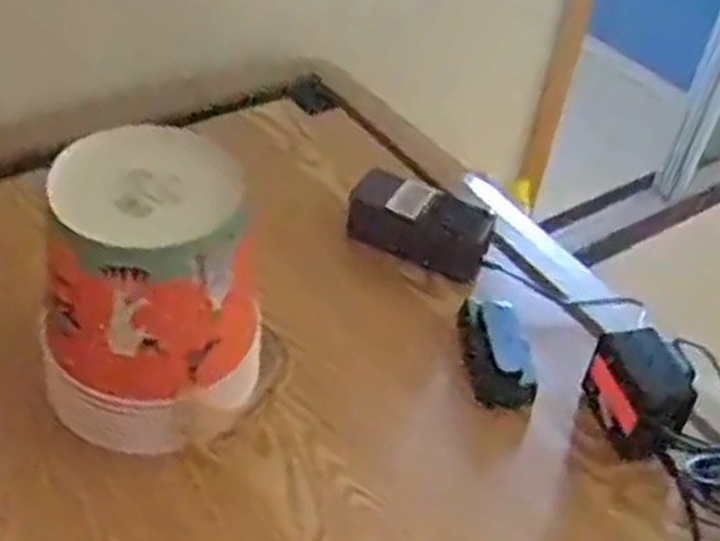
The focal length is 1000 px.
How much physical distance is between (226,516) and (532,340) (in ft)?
1.012

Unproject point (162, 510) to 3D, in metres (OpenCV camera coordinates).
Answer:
(-0.139, 0.169, 0.702)

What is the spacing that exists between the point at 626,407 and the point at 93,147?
43.1 centimetres

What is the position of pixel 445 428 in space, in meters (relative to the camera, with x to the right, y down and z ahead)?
(0.068, 0.126, 0.802)

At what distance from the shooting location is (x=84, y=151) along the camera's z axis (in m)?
0.660

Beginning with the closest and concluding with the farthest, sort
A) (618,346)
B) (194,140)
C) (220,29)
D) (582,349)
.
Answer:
(194,140) < (618,346) < (582,349) < (220,29)

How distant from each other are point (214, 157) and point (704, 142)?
190.2 centimetres

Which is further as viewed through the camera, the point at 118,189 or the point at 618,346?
the point at 618,346

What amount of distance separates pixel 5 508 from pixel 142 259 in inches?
8.37

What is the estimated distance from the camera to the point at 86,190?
2.132ft

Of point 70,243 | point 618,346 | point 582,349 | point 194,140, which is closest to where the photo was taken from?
point 70,243

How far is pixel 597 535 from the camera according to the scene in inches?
28.80

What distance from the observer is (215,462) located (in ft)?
2.403

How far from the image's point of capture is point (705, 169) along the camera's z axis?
2.404 meters

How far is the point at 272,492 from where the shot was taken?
0.721 metres

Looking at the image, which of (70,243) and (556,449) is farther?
(556,449)

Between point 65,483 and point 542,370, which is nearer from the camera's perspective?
point 65,483

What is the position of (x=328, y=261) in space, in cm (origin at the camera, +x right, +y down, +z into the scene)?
(-2.9, -0.9, 91.3)

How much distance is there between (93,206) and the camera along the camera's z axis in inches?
25.43

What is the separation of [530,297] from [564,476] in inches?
7.17

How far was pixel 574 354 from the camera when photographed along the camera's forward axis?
0.859m

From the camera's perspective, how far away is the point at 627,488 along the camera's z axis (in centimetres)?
77.0

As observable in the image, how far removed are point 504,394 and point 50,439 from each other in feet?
1.152
